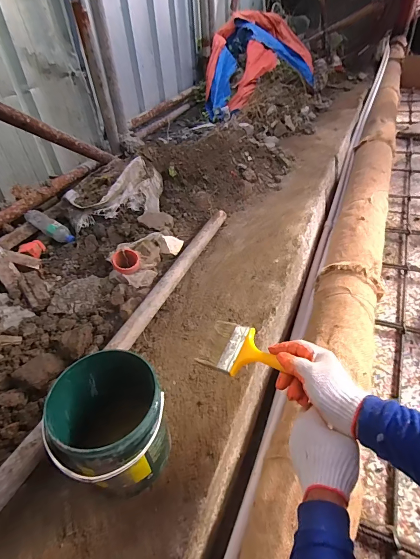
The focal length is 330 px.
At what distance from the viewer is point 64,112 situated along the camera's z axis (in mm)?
1303

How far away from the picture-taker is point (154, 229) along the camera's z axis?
3.722 ft

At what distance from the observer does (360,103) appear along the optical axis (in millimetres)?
2239

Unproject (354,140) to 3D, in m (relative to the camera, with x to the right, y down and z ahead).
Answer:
(0.863, -0.835, 1.981)

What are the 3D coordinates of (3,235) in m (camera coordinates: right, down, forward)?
(-0.700, -0.151, 1.124)

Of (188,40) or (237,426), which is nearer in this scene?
(237,426)

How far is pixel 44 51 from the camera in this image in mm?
1171

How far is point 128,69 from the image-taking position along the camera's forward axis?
1.561m

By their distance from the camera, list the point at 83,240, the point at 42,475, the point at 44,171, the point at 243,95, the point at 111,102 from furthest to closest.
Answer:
the point at 243,95
the point at 111,102
the point at 44,171
the point at 83,240
the point at 42,475

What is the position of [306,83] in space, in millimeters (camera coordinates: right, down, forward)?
(603, -1228, 2075)

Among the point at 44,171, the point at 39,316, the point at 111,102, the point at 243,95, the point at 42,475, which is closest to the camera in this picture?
the point at 42,475

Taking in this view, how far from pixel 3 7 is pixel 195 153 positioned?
2.422 ft

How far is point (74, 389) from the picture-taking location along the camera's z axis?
570 mm

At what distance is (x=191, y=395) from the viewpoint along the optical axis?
731mm

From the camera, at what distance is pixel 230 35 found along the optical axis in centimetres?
208.0

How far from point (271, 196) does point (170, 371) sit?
0.903 m

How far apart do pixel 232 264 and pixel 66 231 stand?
583 millimetres

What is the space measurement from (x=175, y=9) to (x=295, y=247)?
1545mm

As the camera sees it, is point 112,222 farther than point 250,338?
Yes

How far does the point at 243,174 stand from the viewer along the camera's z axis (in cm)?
141.9

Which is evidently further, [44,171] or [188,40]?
[188,40]

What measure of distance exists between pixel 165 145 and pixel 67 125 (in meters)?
0.415

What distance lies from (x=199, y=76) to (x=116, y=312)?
1839mm
